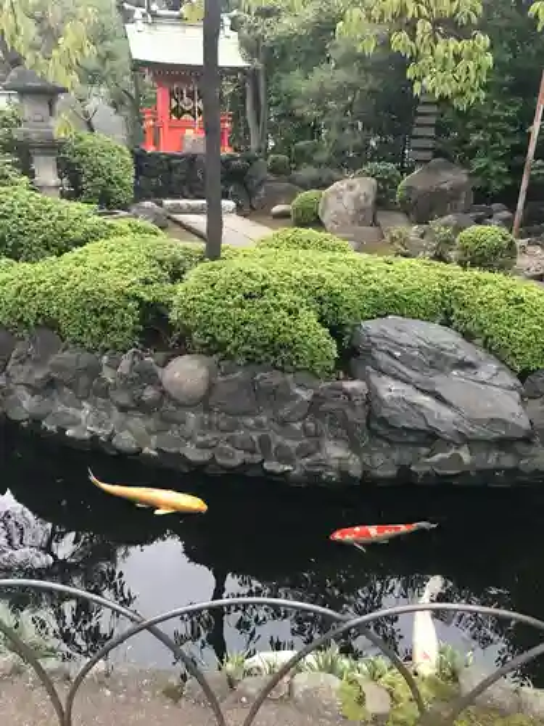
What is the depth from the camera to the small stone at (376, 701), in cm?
276.4
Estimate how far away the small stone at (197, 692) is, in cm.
285.4
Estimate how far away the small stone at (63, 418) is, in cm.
647.7
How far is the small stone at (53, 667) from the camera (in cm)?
297.5
